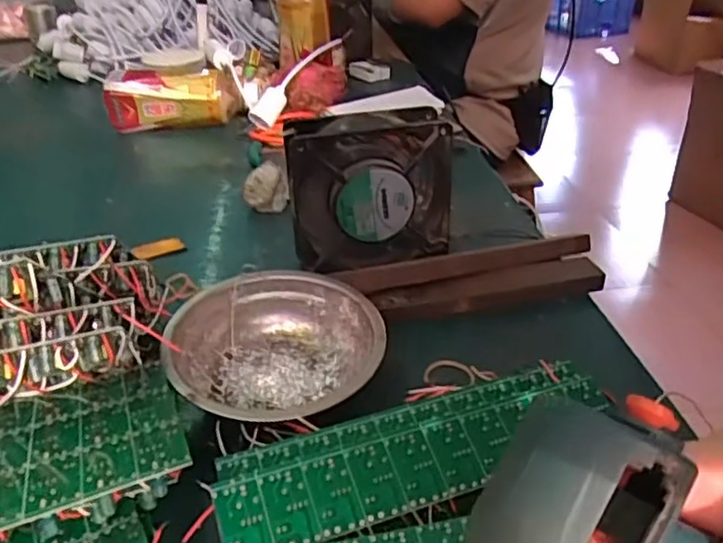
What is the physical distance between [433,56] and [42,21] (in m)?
0.733

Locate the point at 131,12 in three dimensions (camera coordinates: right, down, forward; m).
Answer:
(-0.360, -0.405, 1.028)

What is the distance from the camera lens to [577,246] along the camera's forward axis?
0.525 meters

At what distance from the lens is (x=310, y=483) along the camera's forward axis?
0.295 meters

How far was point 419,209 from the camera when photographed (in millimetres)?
597

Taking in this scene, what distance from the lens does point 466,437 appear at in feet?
1.046

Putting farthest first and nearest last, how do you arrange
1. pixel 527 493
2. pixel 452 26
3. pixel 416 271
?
pixel 452 26
pixel 416 271
pixel 527 493

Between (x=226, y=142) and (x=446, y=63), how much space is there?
1.893 feet

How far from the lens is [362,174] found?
47.8 centimetres

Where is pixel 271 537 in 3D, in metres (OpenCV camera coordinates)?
(-0.038, 0.114, 0.279)

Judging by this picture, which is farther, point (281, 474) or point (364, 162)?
point (364, 162)

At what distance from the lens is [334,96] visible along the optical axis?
810 millimetres

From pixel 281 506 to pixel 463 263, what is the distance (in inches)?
9.86

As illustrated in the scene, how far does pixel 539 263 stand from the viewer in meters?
0.506

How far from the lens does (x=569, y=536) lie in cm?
14.9

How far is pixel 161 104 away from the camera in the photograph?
795 mm

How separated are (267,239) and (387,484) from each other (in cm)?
32.7

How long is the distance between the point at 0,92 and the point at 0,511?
3.073 ft

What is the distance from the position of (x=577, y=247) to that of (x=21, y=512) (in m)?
0.427

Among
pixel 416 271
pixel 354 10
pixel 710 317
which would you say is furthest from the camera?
pixel 710 317

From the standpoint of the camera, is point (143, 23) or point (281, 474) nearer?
point (281, 474)

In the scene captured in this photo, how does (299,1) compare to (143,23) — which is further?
(143,23)

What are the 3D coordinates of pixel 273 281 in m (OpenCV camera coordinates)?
(-0.059, 0.007, 0.438)
